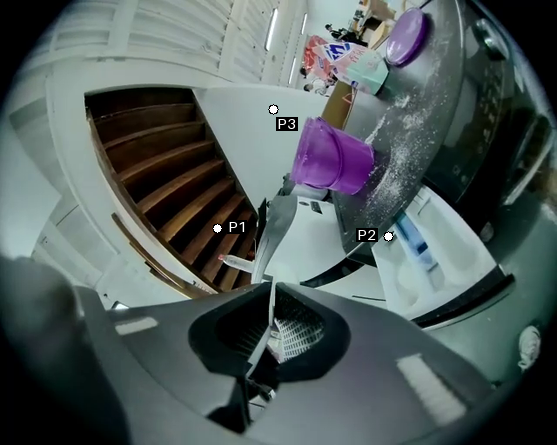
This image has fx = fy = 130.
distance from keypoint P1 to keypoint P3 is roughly 1392 mm
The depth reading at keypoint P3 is 1156 mm.
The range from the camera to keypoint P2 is 212 mm.
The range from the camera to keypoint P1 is 1271 mm.
